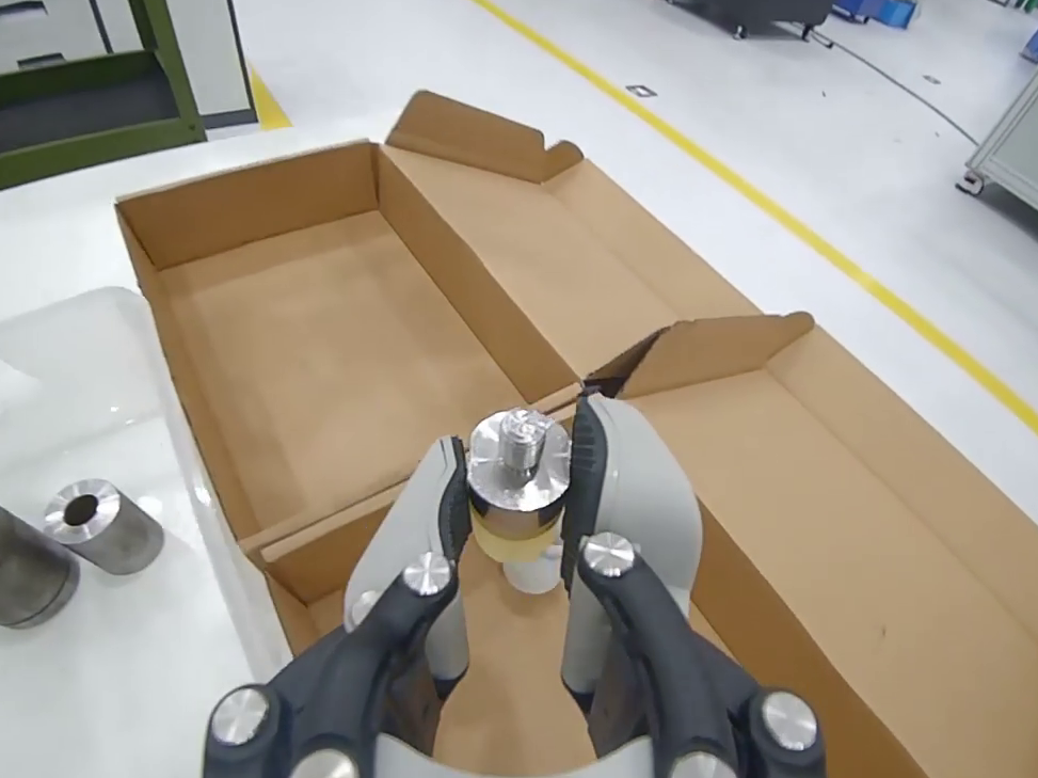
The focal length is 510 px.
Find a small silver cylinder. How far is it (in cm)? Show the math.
Position in the image: (92, 517)
Opposite edges: (56, 495), (155, 557)
Span in the image = √((155 − 56)² + (557 − 495)²) = 117 px
True span ≈ 6.1 cm
Depth = focal length × true span ÷ span in the image = 510 × 6.1 ÷ 117 = 26.6 cm
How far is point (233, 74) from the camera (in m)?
1.566
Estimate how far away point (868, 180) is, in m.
2.109
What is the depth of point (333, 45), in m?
2.051
